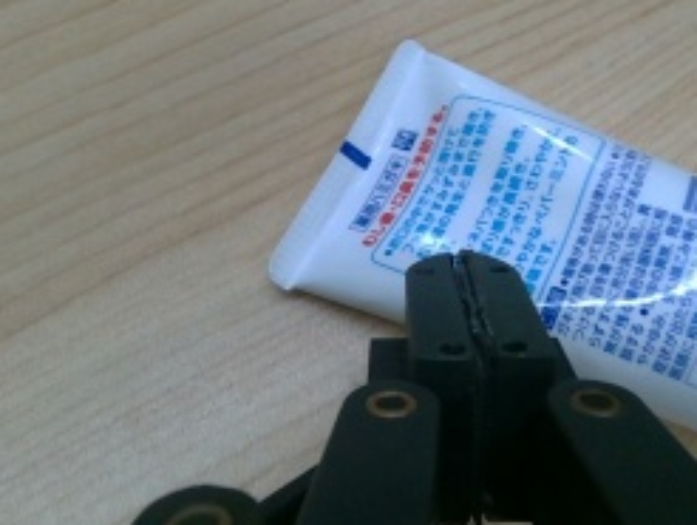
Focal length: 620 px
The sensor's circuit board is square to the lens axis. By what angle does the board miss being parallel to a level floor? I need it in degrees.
20°
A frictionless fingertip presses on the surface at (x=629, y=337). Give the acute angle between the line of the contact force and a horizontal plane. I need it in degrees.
63°
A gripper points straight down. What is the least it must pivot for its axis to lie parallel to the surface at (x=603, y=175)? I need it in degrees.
87°
